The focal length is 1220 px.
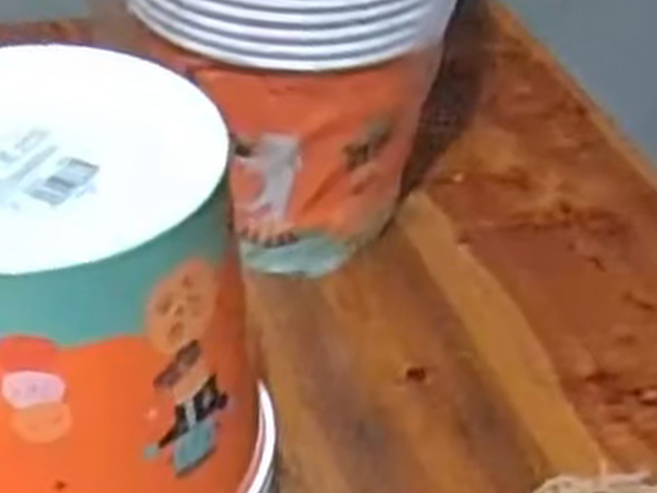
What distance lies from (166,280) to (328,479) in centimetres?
20.7

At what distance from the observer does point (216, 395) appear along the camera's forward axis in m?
0.408

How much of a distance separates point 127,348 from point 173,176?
59mm

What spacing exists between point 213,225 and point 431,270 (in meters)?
0.305

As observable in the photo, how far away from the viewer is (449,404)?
590mm

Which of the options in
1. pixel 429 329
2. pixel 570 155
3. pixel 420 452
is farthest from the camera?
pixel 570 155

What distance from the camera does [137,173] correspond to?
1.294ft

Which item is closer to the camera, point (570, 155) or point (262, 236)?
point (262, 236)

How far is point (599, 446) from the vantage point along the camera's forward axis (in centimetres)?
56.8

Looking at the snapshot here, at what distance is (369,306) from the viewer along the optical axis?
2.121 feet

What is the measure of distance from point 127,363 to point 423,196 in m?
0.378

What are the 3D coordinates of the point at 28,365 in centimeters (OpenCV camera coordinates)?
(-9.0, 3.5, 35.8)

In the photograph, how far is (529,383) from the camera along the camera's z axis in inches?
23.69

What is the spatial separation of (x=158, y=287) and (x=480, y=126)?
450 mm

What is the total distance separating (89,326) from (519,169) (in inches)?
17.19

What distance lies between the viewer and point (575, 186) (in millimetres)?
735

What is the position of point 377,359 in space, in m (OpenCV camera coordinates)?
(0.025, 0.057, 0.617)

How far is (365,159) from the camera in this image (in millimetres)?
631

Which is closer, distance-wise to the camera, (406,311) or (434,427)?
(434,427)

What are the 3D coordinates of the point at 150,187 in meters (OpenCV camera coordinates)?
(-0.057, -0.019, 0.387)

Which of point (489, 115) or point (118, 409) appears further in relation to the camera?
point (489, 115)

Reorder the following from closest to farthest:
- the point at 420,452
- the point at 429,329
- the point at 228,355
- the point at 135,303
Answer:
the point at 135,303
the point at 228,355
the point at 420,452
the point at 429,329

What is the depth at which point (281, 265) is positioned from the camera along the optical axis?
654 millimetres
